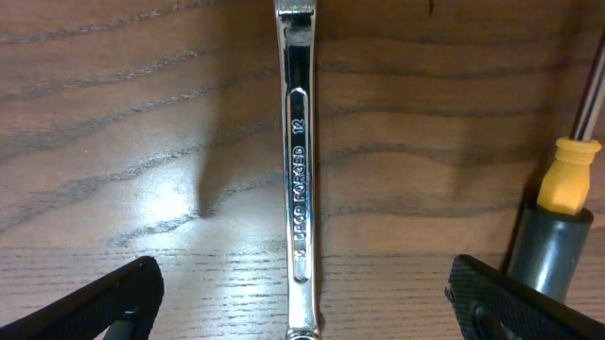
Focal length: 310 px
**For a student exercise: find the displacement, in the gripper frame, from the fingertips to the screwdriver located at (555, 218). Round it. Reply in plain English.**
8 centimeters to the right, 1 centimeter up and 1 centimeter forward in the hand's frame.

